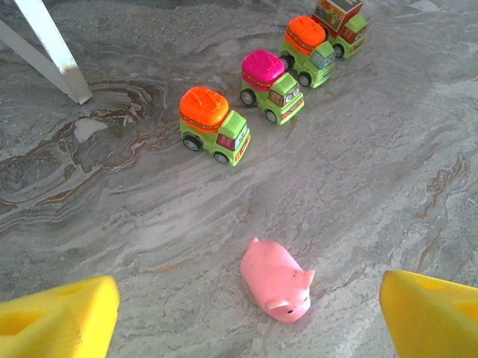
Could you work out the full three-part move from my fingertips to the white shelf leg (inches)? left: 4.4, up: 2.6, forward: 4.5
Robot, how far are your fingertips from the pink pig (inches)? 2.7
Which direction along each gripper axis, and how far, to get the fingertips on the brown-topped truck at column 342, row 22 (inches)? right: 3.2, up: 3.4, forward: 8.2
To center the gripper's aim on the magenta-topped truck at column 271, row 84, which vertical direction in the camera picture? up
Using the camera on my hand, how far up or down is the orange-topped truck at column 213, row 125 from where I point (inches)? up: 0.9
